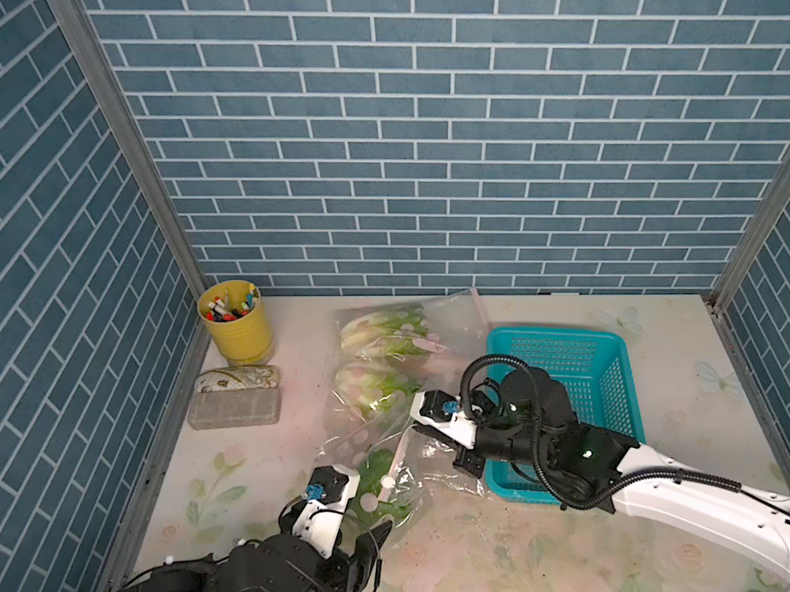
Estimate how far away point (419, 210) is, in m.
1.087
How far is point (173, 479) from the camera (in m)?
0.958
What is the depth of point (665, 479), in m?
0.527
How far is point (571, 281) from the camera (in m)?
1.240
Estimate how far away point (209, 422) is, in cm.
100.4
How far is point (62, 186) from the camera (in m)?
0.805
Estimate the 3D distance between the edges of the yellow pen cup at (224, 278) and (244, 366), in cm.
17.6
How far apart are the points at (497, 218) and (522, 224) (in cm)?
5.4
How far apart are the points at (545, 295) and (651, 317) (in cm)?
24.3
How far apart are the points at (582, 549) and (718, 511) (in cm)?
43.2
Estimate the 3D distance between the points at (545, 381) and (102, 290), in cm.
75.8
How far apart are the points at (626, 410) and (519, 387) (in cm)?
42.8
